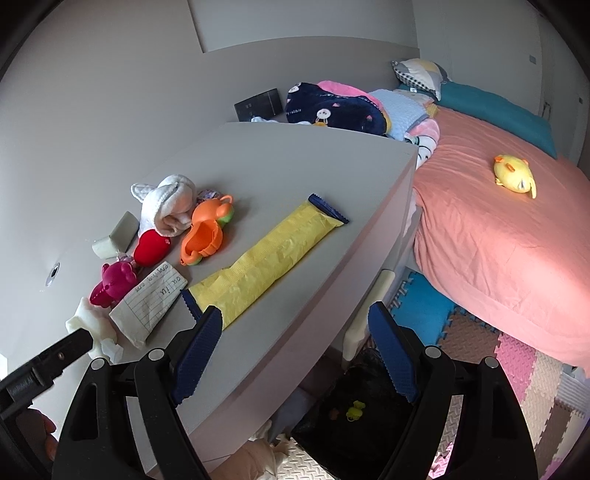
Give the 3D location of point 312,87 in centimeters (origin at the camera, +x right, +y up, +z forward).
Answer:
(5.1, 47.1, 54.3)

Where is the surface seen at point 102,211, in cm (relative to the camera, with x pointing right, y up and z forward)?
(-42.4, 8.1, 36.1)

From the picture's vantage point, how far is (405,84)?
122.3 cm

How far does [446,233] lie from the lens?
611 millimetres

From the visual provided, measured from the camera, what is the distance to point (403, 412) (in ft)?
1.837

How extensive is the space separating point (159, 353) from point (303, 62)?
893mm

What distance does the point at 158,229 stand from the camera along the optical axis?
0.199 m

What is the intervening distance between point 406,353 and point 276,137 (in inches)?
15.30

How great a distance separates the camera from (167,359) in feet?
0.224

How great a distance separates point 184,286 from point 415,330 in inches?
35.29

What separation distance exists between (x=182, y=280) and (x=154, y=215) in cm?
7.1

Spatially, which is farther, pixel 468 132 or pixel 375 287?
pixel 468 132

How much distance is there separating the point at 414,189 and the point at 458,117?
3.456 ft

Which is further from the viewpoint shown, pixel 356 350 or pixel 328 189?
pixel 356 350

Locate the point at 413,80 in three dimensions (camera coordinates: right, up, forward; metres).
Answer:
(0.841, 1.193, 1.110)

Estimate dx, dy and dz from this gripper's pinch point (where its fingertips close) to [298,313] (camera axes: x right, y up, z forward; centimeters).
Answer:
(0.2, -1.0, 2.8)

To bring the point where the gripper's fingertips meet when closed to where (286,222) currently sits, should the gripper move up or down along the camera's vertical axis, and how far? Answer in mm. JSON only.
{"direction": "up", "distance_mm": 58}

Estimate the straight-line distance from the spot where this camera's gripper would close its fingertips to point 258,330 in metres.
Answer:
0.042

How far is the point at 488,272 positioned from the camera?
55.1 cm

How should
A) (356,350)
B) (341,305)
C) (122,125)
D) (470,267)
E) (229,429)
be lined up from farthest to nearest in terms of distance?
1. (470,267)
2. (356,350)
3. (122,125)
4. (341,305)
5. (229,429)

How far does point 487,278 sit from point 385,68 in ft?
4.493

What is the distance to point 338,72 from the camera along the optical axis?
2.514ft

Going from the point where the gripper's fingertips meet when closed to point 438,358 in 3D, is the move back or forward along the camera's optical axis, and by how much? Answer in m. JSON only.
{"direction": "back", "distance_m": 0.063}

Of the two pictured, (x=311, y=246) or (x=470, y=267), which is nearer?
(x=311, y=246)

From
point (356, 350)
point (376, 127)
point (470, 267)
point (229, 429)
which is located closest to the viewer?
point (229, 429)

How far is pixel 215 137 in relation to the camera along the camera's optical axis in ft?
1.480

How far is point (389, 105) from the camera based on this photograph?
2.334 ft
